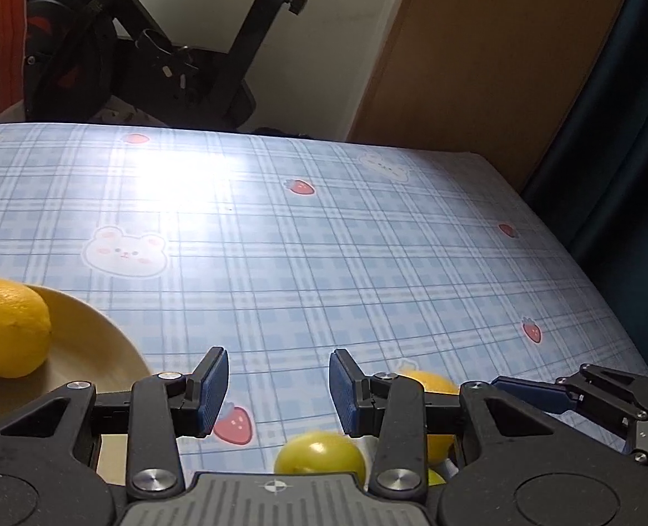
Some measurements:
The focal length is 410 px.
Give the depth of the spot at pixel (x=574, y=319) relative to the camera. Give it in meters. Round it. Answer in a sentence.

The spot at pixel (x=574, y=319) lies at roughly 0.38 m from the camera.

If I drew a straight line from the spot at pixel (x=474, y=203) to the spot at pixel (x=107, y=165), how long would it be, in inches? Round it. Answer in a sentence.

Going straight from the spot at pixel (x=474, y=203) to the spot at pixel (x=107, y=165) covers 16 in.

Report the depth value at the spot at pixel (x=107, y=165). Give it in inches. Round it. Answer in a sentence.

The depth of the spot at pixel (x=107, y=165) is 13 in.

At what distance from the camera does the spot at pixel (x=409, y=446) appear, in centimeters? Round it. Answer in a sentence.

Seen from the camera, the spot at pixel (x=409, y=446) lies at a depth of 7 cm.

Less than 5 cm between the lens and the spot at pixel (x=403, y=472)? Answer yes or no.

No.

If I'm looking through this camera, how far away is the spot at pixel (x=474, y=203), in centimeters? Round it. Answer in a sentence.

In camera coordinates, the spot at pixel (x=474, y=203) has a depth of 48 cm.

